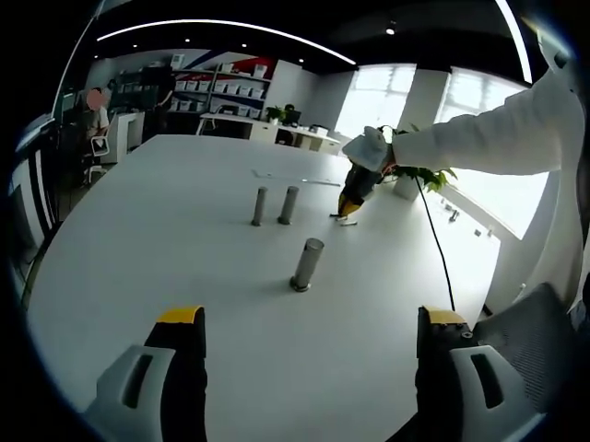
please estimate depth for point (198, 98)
In cm, please. Roughly is fine. Answer: About 370 centimeters
What's the camera's distance to point (416, 191)? In cm, please. Roughly is fine. Answer: About 83 centimeters
Let me know the depth of point (385, 109). In cm, please. Roughly is fine. Answer: About 293 centimeters
Find the depth of point (246, 234). In cm, please. Roughly is fine. Answer: About 28 centimeters
From where this photo was taken, how far away is point (315, 203)? In cm, please. Roughly is fine. Answer: About 46 centimeters
